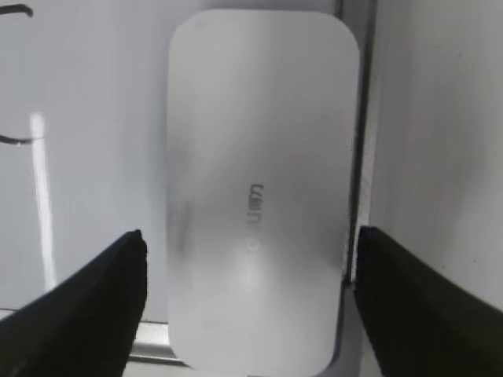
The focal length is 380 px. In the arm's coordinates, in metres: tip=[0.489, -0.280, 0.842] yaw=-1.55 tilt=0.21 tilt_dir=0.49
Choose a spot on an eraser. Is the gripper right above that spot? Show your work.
Eraser: pixel (264, 188)
Going straight down, the gripper lands at: (251, 243)
Error right in the picture ≈ 0.004 m
Error up in the picture ≈ 0.019 m
Picture right, in the arm's axes = (cos(yaw), sin(yaw)) = (cos(-1.55), sin(-1.55)) = (0.021, -1.000)
Picture up, in the arm's axes = (-sin(yaw), cos(yaw)) = (1.000, 0.021)
Move = error right × picture right + error up × picture up = 0.004 × (0.021, -1.000) + 0.019 × (1.000, 0.021) = (0.019, -0.004) m
Goal = tip + move = (0.489, -0.280) + (0.019, -0.004) = (0.508, -0.284) m
Distance to move = √(0.019² + (-0.004)²) = 0.019 m
Lined up (within 0.02 m)? 0.019 < 0.02, so yes
